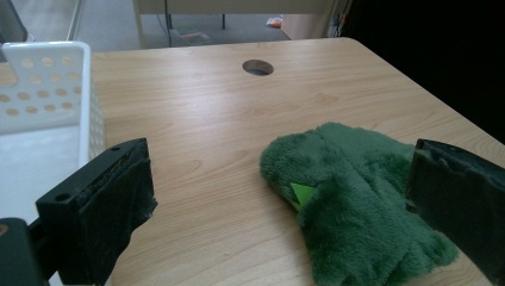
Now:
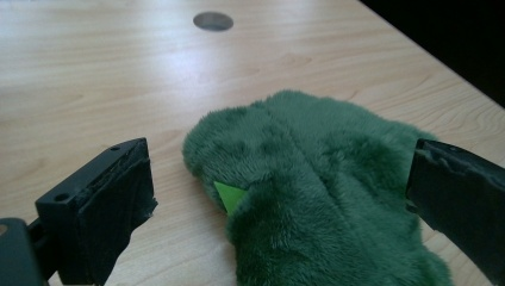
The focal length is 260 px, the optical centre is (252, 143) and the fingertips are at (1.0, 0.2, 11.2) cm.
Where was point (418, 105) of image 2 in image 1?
[426, 135]
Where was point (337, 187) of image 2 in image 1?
[377, 185]
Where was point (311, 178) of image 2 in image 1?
[359, 179]
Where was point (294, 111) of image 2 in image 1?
[339, 136]
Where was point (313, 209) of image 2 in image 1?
[363, 197]
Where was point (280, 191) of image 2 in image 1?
[340, 186]
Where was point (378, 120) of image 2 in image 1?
[399, 144]
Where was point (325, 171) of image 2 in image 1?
[367, 175]
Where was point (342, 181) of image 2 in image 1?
[379, 182]
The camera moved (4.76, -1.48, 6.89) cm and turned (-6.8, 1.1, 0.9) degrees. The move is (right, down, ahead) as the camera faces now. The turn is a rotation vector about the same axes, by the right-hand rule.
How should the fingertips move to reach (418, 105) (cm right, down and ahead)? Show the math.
In image 1: (426, 135)
Lens distortion: small
Corrected for the turn = (426, 135) rotated by (6.8, -1.1, -0.9) degrees = (420, 101)
Shift in y = 101 - 105 = -4 px, too small to triangulate
Depth by eye ≈ 26.4 cm
Right of the camera ≈ 17.1 cm
Down from the camera ≈ -3.9 cm
From the fingertips = (right, down, depth) - fingertips = (17.1, -3.9, 26.4) - (1.0, 0.2, 11.2) = (16.1, -4.1, 15.2) cm
If I closed now, would that point be between the fingertips? no
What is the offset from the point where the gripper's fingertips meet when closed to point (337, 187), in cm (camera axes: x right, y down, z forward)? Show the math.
In image 1: (377, 185)
Lens distortion: small
Corrected for the turn = (377, 185) rotated by (6.8, -1.1, -0.9) degrees = (370, 152)
Shift in y = 152 - 187 = -35 px
Pixels from centre = 152 - 143 = 9 px
Depth = (focal length · move down - pixels from centre · move ahead) / shift = (260 · (-1.48) - 9 · 6.89) / (-35) = (-384.8 - 62.01) / (-35) = -446.81 / (-35) = 12.8 cm
Right of the camera = (x - centre x) · depth / focal length = (337 - 252) · 12.8 / 260 = 4.2 cm
Down from the camera = (y - centre y) · depth / focal length = (187 - 143) · 12.8 / 260 = 2.2 cm
From the fingertips = (right, down, depth) - fingertips = (4.2, 2.2, 12.8) - (1.0, 0.2, 11.2) = (3.2, 2.0, 1.6) cm
If I closed now, would that point be between the fingertips? no
